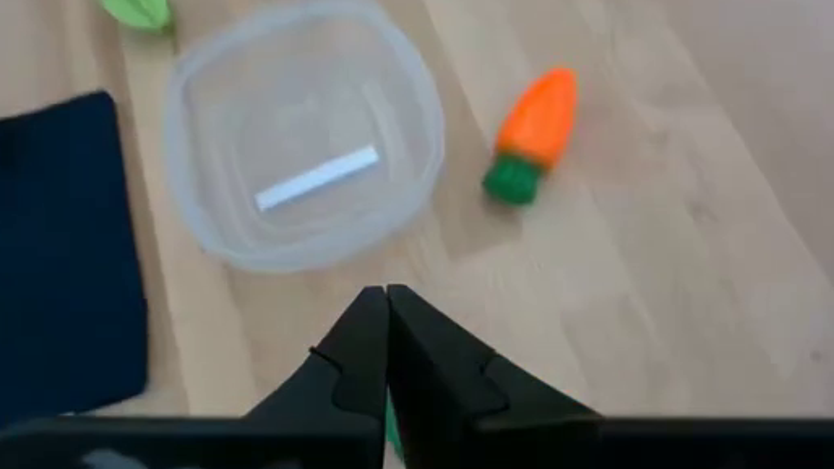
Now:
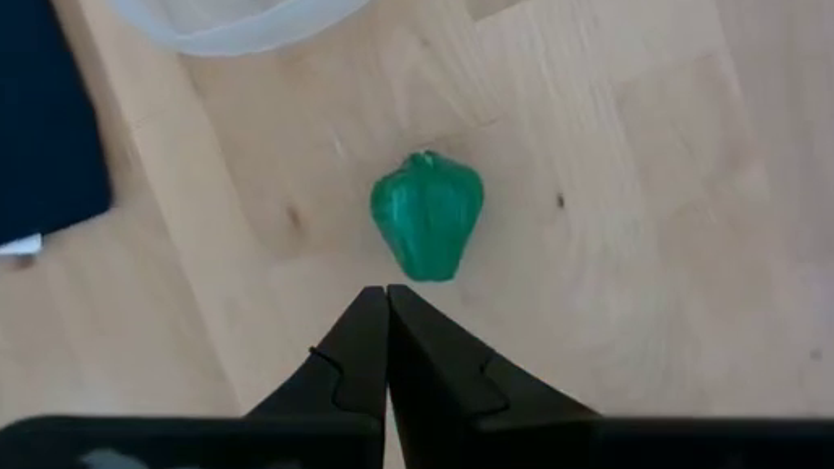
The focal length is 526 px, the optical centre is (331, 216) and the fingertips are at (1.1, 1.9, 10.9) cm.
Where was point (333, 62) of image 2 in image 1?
[346, 284]
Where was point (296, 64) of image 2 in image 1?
[316, 285]
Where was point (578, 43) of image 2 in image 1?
[528, 280]
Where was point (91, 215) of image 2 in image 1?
[124, 397]
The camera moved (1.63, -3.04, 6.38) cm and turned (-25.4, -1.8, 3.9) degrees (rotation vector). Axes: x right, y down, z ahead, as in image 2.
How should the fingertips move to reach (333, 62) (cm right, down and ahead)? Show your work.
Match in image 1: (346, 284)
Lens distortion: small
With the camera's turn undone = (346, 284) rotated by (25.4, 1.8, -3.9) degrees = (360, 43)
Shift in x = 360 − 333 = 27 px
Pixels from centre = 360 − 331 = 29 px
Depth = (focal length × move right − pixels from centre × move ahead) ÷ shift = (526 × 1.63 − 29 × 6.38) ÷ 27 = (857.38 − 185.02) ÷ 27 = 672.36 ÷ 27 = 24.9 cm
Right of the camera = (x − centre x) × depth ÷ focal length = (333 − 331) × 24.9 ÷ 526 = 0.1 cm
Down from the camera = (y − centre y) × depth ÷ focal length = (62 − 216) × 24.9 ÷ 526 = -7.3 cm
Offset = (right, down, depth) − fingertips = (0.1, -7.3, 24.9) − (1.1, 1.9, 10.9) = (-1.0, -9.2, 14.0) cm
Between the fingers? no
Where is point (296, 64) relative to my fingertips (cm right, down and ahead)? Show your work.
Match in image 1: (316, 285)
Lens distortion: small
With the camera's turn undone = (316, 285) rotated by (25.4, 1.8, -3.9) degrees = (329, 46)
Shift in x = 329 − 296 = 33 px
Pixels from centre = 329 − 331 = -2 px
Depth = (focal length × move right − pixels from centre × move ahead) ÷ shift = (526 × 1.63 − (-2) × 6.38) ÷ 33 = (857.38 − (-12.76)) ÷ 33 = 870.14 ÷ 33 = 26.4 cm
Right of the camera = (x − centre x) × depth ÷ focal length = (296 − 331) × 26.4 ÷ 526 = -1.8 cm
Down from the camera = (y − centre y) × depth ÷ focal length = (64 − 216) × 26.4 ÷ 526 = -7.6 cm
Offset = (right, down, depth) − fingertips = (-1.8, -7.6, 26.4) − (1.1, 1.9, 10.9) = (-2.9, -9.5, 15.5) cm
Between the fingers? no
